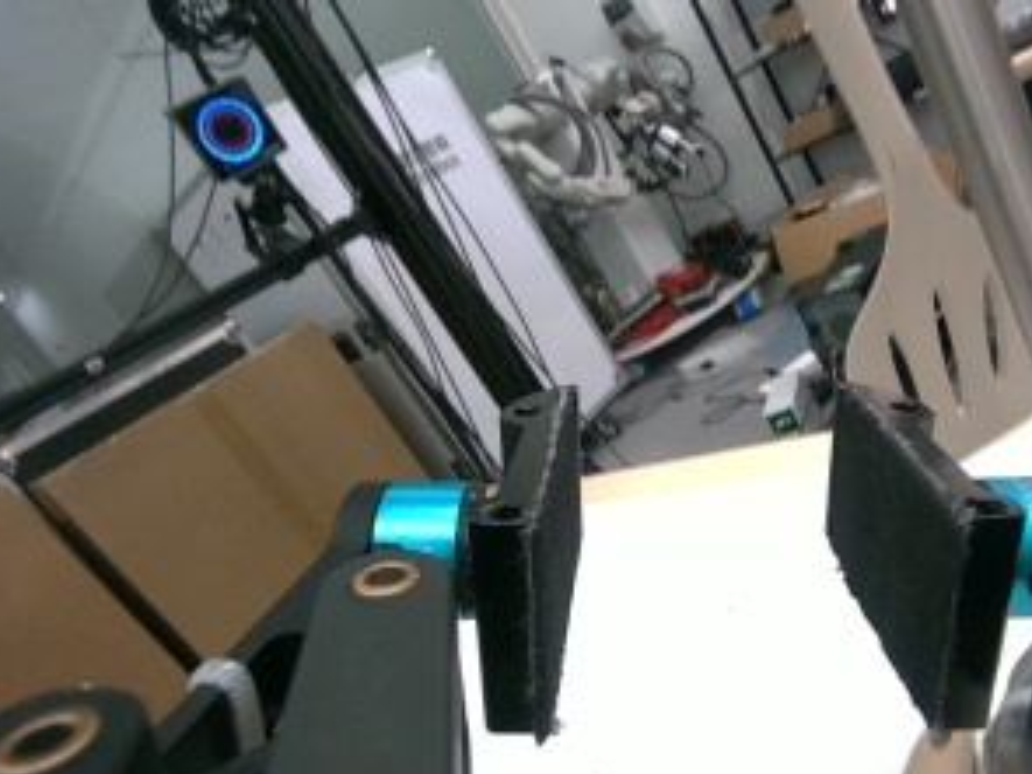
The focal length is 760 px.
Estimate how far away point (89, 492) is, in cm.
167.7
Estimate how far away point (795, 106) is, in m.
3.01
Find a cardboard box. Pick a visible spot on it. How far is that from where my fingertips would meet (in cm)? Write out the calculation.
Where the fingertips would meet: at (691, 462), depth: about 11.2 cm
Cardboard box: at (201, 499), depth: about 178.5 cm
Ahead = object depth - fingertip depth = 178.5 - 11.2 = 167.3 cm
Right of the fingertips: about -102.2 cm
Down from the fingertips: about 18.5 cm
Distance = sqrt(ahead^2 + right^2 + down^2) = sqrt(167.3^2 + (-102.2)^2 + 18.5^2) = 196.9 cm
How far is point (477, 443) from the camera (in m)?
1.50
